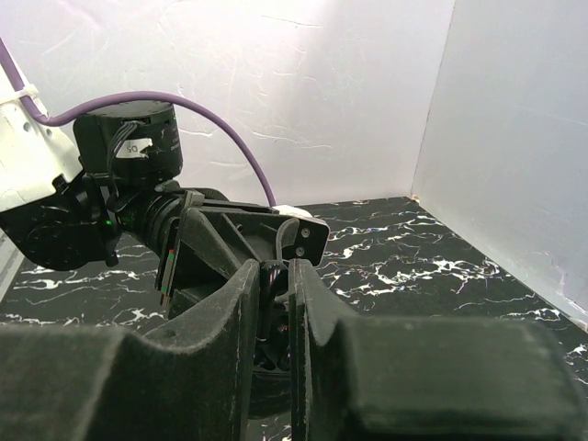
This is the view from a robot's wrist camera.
Tell me the distance from the viewpoint to pixel (327, 265).
A: 15.6 cm
B: 29.6 cm
C: 55.8 cm
D: 8.3 cm

C: 55.8 cm

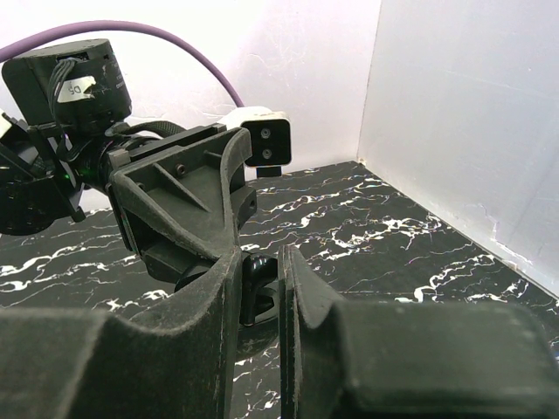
Tell me the distance from the viewpoint to pixel (234, 285).
A: 6.6 cm
B: 13.9 cm
C: 9.6 cm

C: 9.6 cm

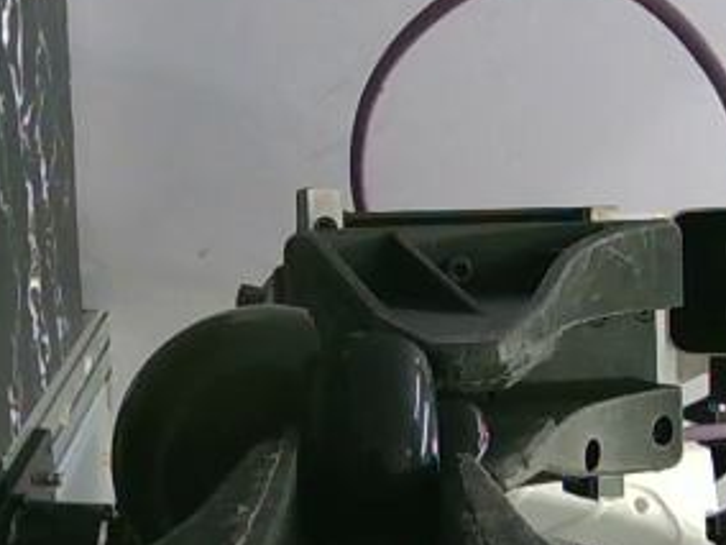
Tell me the distance from the viewpoint to pixel (308, 124).
A: 35.7 cm
B: 78.4 cm
C: 52.9 cm

B: 78.4 cm

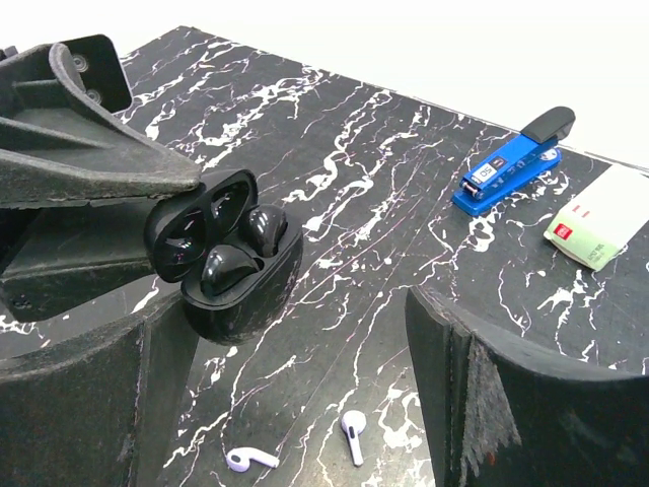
Tell me the distance from the viewpoint to pixel (43, 129).
A: 6.3 cm
B: 24.4 cm
C: 3.2 cm
D: 12.4 cm

D: 12.4 cm

